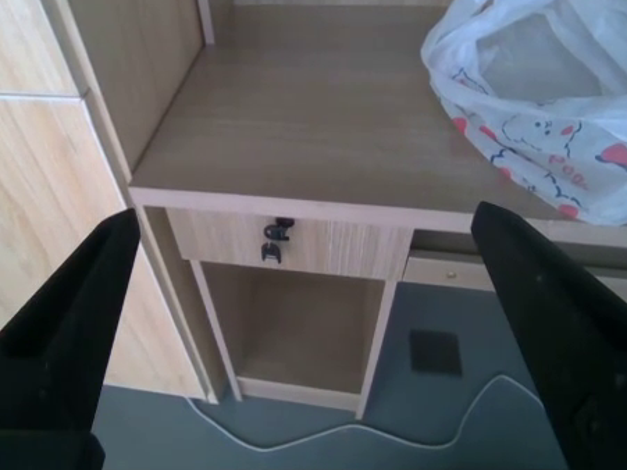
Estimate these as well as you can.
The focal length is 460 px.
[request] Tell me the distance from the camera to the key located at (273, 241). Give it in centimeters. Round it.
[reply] 54
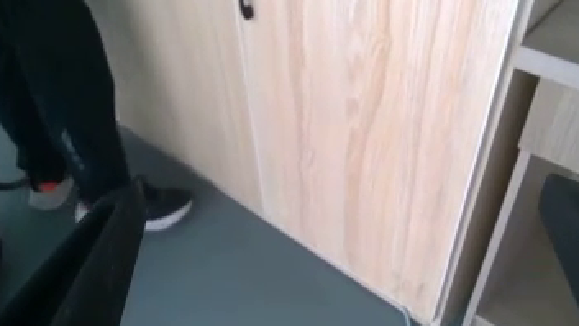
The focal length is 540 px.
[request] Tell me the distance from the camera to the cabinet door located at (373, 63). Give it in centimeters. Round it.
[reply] 75
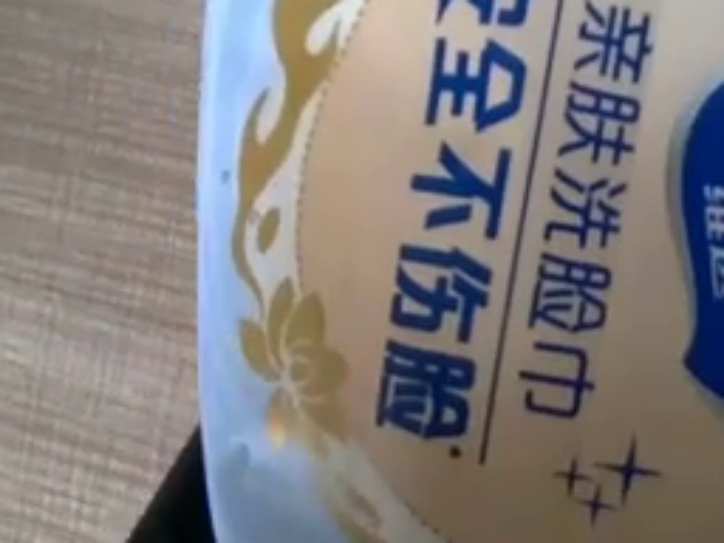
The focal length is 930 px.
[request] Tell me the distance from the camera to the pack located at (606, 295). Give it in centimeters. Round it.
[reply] 6
